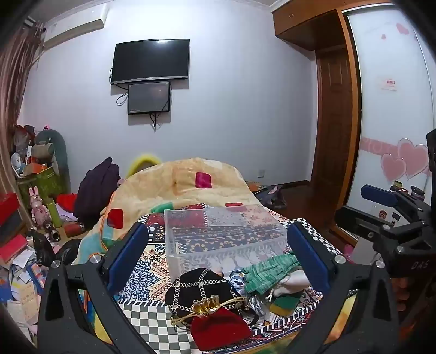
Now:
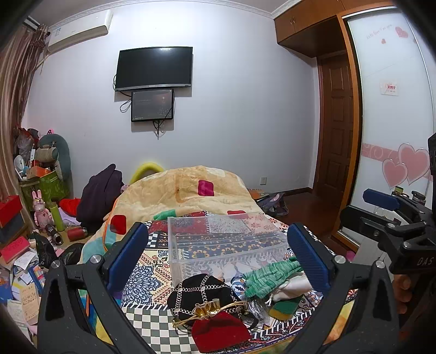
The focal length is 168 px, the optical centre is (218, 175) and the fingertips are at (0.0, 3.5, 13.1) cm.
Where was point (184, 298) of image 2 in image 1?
[182, 294]
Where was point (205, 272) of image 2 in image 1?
[204, 267]
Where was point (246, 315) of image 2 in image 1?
[246, 311]
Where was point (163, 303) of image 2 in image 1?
[161, 299]
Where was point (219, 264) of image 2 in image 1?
[218, 258]
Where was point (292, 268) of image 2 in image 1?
[293, 262]
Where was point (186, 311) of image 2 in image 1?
[184, 307]
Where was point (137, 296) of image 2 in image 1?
[134, 292]
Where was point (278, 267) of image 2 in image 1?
[278, 261]
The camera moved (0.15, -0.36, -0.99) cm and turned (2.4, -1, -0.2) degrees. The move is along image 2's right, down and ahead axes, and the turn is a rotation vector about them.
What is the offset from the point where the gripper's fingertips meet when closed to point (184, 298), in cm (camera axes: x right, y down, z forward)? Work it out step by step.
In image 1: (182, 294)
Lens distortion: too large to triangulate
Estimated depth ≈ 20.2 cm
Right of the camera ≈ -5.2 cm
Down from the camera ≈ 18.7 cm
Offset = (right, down, depth) - fingertips = (-5.2, 18.7, 20.2) - (0.0, 3.5, 13.1) = (-5.2, 15.2, 7.1) cm
Would the fingertips close on that exact spot? no
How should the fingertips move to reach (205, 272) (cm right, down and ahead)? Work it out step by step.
In image 1: (204, 267)
Lens distortion: too large to triangulate
Estimated depth ≈ 27.8 cm
Right of the camera ≈ -2.4 cm
Down from the camera ≈ 18.3 cm
Offset = (right, down, depth) - fingertips = (-2.4, 18.3, 27.8) - (0.0, 3.5, 13.1) = (-2.4, 14.8, 14.7) cm
Would the fingertips close on that exact spot? no
